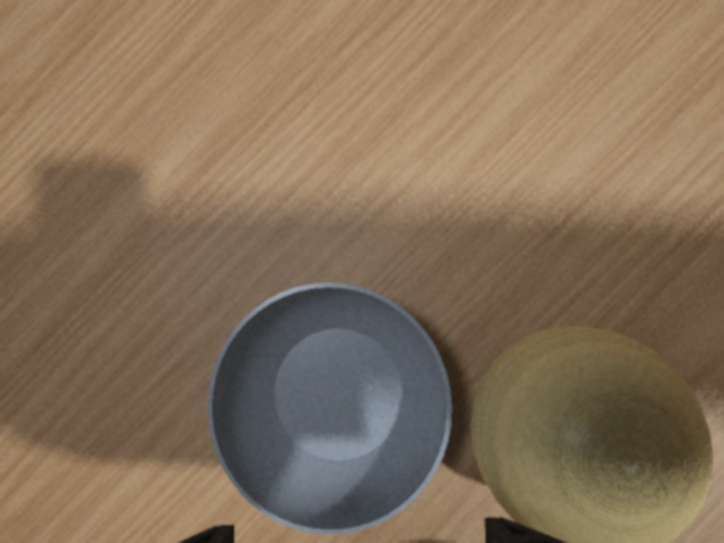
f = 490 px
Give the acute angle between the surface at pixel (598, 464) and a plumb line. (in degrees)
80 deg
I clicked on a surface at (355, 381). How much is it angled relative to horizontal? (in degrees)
0 deg
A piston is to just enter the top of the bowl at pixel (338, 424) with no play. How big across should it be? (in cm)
7.9 centimeters
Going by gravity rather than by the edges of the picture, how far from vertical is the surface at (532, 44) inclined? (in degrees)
90 deg
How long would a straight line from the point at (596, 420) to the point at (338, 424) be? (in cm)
9.6 centimeters
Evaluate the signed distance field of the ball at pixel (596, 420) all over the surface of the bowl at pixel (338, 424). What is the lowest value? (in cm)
0.6 centimeters
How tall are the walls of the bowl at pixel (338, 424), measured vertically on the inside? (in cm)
2.6 centimeters
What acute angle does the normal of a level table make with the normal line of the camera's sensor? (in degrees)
7 deg
